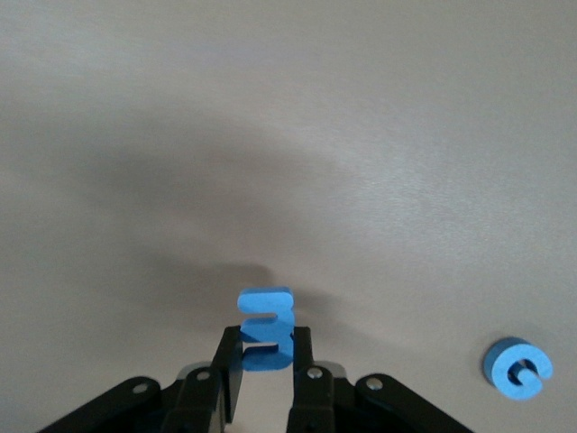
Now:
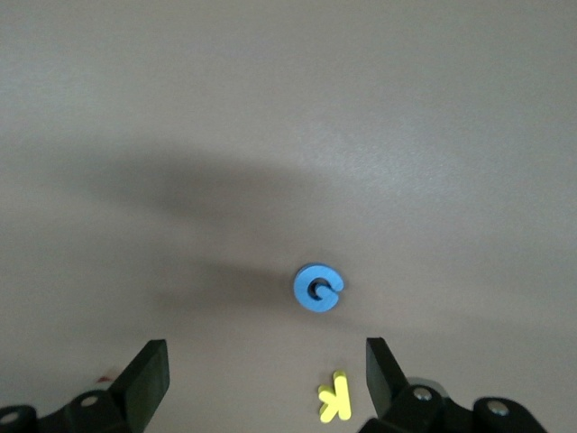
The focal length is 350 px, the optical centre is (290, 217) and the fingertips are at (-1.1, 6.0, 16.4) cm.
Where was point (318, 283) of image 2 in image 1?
[520, 365]
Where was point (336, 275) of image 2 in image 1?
[544, 358]
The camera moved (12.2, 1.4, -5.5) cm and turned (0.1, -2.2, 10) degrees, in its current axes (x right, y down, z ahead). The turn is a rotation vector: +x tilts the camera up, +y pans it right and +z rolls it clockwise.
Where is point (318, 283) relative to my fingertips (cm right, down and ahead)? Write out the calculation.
In image 1: (520, 365)
Lens distortion: small
Without the rotation = (520, 365) rotated by (-0.1, 2.2, -10) degrees = (563, 325)
Disparity in x = 563 - 318 = 245 px
Pixels from centre = 563 - 290 = 273 px
Depth = (focal length · move right - pixels from centre · move ahead) / disparity = (350 · 12.2 - 273 · (-5.5)) / 245 = (4270 - (-1501.5)) / 245 = 5771.5 / 245 = 23.6 cm
Right of the camera = (x - centre x) · depth / focal length = (318 - 290) · 23.6 / 350 = 1.9 cm
Down from the camera = (y - centre y) · depth / focal length = (283 - 217) · 23.6 / 350 = 4.5 cm
Offset = (right, down, depth) - fingertips = (1.9, 4.5, 23.6) - (-1.1, 6.0, 16.4) = (3.0, -1.5, 7.2) cm
Would the fingertips close on that exact spot? no
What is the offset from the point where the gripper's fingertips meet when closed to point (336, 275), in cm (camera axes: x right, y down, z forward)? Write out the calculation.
In image 1: (544, 358)
Lens distortion: small
Without the rotation = (544, 358) rotated by (-0.1, 2.2, -10) degrees = (587, 314)
Disparity in x = 587 - 336 = 251 px
Pixels from centre = 587 - 290 = 297 px
Depth = (focal length · move right - pixels from centre · move ahead) / disparity = (350 · 12.2 - 297 · (-5.5)) / 251 = (4270 - (-1633.5)) / 251 = 5903.5 / 251 = 23.5 cm
Right of the camera = (x - centre x) · depth / focal length = (336 - 290) · 23.5 / 350 = 3.1 cm
Down from the camera = (y - centre y) · depth / focal length = (275 - 217) · 23.5 / 350 = 3.9 cm
Offset = (right, down, depth) - fingertips = (3.1, 3.9, 23.5) - (-1.1, 6.0, 16.4) = (4.2, -2.1, 7.1) cm
Would the fingertips close on that exact spot? no
